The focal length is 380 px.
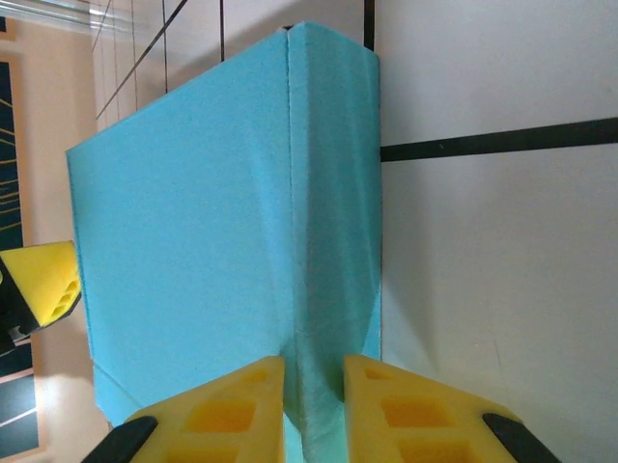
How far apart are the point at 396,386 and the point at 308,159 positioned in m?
0.050

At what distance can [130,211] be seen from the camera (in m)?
0.165

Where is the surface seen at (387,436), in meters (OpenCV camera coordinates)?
(0.012, 0.030, 0.057)

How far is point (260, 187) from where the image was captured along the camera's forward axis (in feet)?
0.317

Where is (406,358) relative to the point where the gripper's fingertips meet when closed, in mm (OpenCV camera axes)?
(23, -3, 5)

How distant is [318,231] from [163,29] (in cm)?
24.3

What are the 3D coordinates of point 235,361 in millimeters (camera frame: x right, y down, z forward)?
(-23, 39, 117)

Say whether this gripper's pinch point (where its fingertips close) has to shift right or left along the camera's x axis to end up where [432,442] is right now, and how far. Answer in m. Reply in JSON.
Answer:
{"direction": "right", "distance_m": 0.017}

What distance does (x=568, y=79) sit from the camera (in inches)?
2.52

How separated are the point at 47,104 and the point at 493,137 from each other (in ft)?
2.479

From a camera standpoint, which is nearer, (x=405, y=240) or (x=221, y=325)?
(x=405, y=240)

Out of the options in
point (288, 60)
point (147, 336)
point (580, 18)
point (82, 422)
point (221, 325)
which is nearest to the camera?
point (580, 18)

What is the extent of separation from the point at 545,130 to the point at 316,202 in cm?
4.6

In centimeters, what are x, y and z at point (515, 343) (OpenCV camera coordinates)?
(4.1, 2.1, 7.4)

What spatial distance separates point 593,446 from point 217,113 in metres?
0.110

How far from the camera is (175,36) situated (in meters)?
0.238

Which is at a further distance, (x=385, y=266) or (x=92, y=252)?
(x=92, y=252)

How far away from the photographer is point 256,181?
9.7 centimetres

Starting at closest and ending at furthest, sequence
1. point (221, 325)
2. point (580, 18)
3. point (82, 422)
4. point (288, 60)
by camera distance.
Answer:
point (580, 18)
point (288, 60)
point (221, 325)
point (82, 422)

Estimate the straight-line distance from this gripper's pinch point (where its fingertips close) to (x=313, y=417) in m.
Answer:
0.010

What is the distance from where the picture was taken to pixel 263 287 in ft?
0.330

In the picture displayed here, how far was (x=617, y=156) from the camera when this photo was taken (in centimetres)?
5.9

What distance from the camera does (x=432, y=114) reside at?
8.7 cm

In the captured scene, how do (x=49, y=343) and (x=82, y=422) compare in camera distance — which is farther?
(x=82, y=422)

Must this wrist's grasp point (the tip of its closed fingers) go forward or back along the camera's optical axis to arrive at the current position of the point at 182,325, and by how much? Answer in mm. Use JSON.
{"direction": "forward", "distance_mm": 48}

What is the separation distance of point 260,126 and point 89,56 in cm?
73.1

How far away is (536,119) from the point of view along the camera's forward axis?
0.225 ft
